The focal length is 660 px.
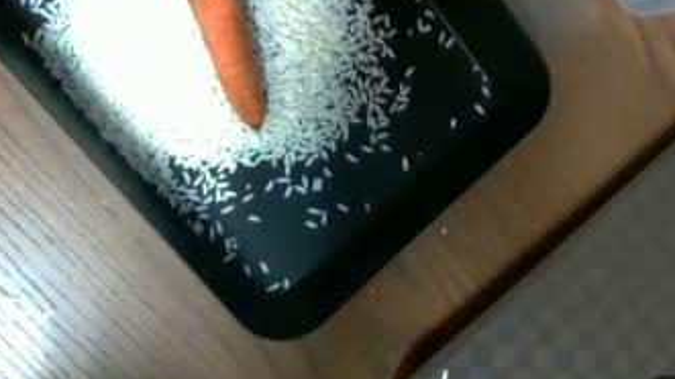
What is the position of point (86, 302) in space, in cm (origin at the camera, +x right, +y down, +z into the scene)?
(-11.7, 5.3, 30.5)

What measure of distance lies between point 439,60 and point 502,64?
3.2 centimetres

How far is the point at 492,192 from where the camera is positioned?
0.355 metres

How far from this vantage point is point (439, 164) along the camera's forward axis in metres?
0.342

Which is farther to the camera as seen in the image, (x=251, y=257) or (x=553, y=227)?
(x=553, y=227)

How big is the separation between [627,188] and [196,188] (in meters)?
0.234

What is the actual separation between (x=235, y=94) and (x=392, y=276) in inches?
4.83

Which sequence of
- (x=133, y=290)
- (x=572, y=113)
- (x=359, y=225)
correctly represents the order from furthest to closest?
(x=572, y=113)
(x=359, y=225)
(x=133, y=290)

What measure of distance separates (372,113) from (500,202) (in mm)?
87

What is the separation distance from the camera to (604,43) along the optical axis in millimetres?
368

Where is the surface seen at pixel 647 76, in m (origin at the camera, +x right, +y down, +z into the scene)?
(0.175, -0.064, 0.376)

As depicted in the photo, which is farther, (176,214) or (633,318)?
(633,318)

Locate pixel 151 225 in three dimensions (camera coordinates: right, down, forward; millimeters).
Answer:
(-85, 16, 303)

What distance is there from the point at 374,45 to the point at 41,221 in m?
0.178

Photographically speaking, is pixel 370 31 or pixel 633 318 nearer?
pixel 370 31

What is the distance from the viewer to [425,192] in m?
0.339

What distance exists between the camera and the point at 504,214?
358 millimetres

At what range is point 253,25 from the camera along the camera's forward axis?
0.314 metres

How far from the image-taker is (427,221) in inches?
12.89

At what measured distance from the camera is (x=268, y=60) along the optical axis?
317mm

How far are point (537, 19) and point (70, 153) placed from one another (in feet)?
0.813

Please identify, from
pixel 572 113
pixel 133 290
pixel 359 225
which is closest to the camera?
pixel 133 290

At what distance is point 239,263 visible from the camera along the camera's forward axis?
32.1 centimetres
